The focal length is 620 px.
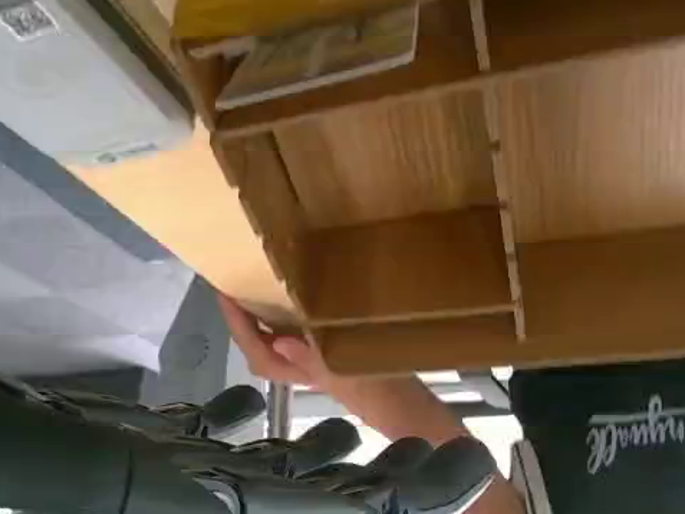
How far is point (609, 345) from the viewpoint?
0.27m

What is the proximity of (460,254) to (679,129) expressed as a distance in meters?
0.10

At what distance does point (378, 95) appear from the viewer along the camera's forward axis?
212mm

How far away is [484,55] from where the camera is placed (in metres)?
0.20

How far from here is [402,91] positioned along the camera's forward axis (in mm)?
210

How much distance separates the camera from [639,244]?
0.29 metres

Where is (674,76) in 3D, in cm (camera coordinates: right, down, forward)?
(12.7, -6.9, 24.3)

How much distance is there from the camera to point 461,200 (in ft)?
0.96

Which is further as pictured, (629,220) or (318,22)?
(629,220)

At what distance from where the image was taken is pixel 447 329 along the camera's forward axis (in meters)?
0.30

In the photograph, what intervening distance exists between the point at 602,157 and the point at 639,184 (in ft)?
0.08

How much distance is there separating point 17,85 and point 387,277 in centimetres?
18.9

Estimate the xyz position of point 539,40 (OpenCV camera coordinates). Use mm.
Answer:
(62, -68, 202)

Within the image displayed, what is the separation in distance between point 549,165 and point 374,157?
0.08 meters

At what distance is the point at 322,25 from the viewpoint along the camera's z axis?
20.0cm

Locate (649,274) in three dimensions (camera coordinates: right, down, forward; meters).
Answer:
(0.139, 0.008, 0.282)

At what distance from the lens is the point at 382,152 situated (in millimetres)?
283

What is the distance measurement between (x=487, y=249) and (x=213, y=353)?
4.027ft

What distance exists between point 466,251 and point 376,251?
1.68 inches

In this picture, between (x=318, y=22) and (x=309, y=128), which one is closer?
(x=318, y=22)
